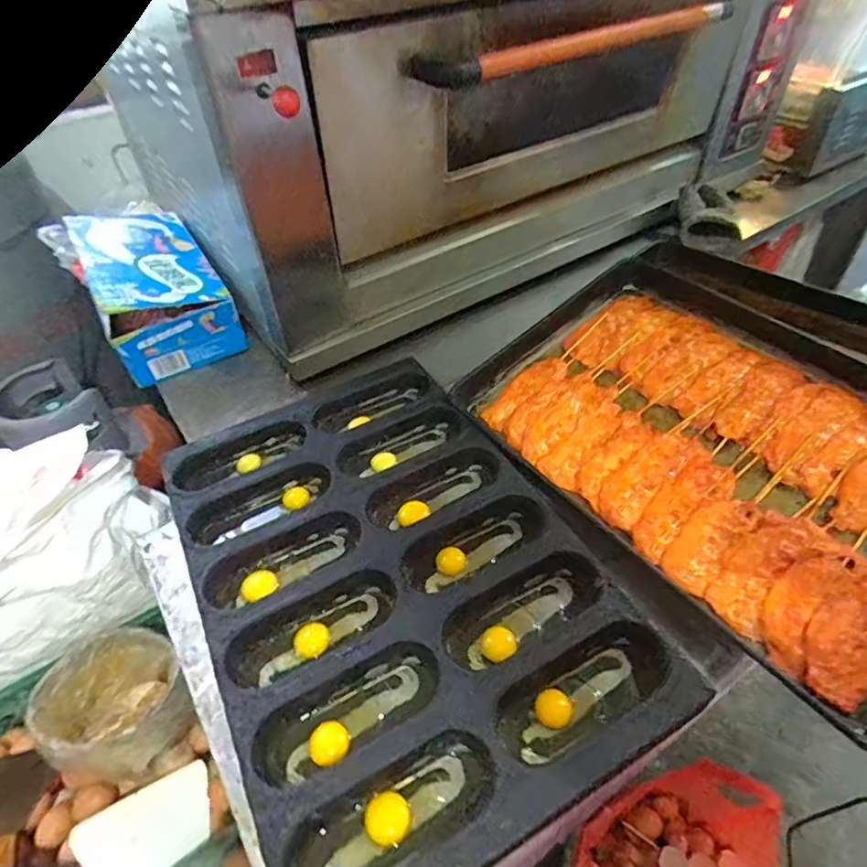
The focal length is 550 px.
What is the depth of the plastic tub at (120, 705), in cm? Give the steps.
Opposite edges: (24, 717), (196, 716)
Actual size ≈ 22.8 cm
Size in the image = √((196 − 24)² + (717 − 716)²) = 172 px
Distance = focal length × actual size / size in the image = 550 × 22.8 / 172 = 72.9 cm
